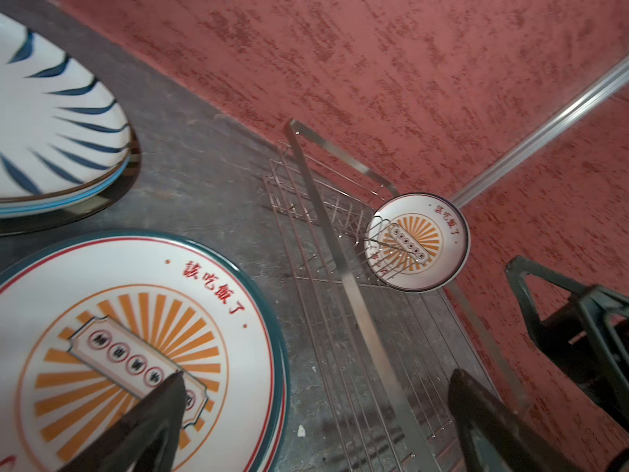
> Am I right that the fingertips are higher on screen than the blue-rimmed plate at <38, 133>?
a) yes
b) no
b
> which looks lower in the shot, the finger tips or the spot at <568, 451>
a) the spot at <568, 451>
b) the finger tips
a
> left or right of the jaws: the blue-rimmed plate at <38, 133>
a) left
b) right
a
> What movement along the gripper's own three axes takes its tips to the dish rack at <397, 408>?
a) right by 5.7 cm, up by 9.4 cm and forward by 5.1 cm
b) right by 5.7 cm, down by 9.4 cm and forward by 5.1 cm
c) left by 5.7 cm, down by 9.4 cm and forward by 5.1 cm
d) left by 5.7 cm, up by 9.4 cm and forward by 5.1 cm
b
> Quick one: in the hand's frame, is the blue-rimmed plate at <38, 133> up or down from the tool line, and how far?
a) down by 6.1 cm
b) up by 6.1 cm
b
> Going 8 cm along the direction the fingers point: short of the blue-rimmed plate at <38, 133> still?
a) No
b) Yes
b
